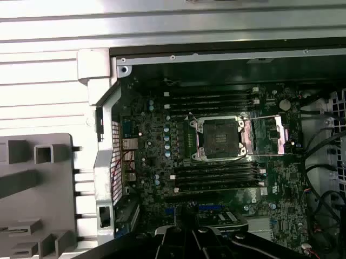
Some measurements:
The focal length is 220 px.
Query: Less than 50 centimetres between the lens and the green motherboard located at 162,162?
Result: yes
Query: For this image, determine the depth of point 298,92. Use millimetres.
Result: 371
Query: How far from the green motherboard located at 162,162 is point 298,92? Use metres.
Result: 0.266
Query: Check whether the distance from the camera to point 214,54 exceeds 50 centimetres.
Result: no
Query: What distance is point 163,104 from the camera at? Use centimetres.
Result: 36.0
